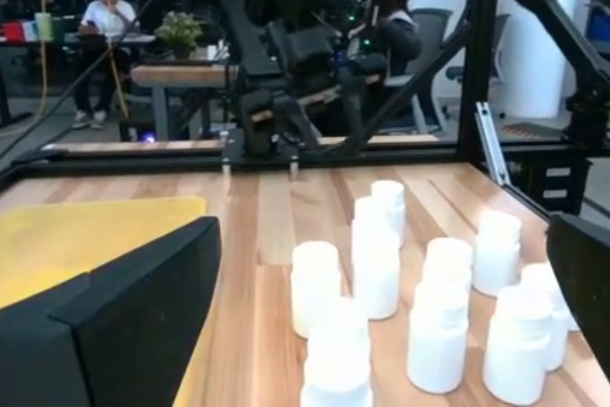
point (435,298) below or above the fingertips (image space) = below
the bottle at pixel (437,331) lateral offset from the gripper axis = right 48 millimeters
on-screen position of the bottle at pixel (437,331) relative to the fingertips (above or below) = below
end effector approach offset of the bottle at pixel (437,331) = 149 millimeters
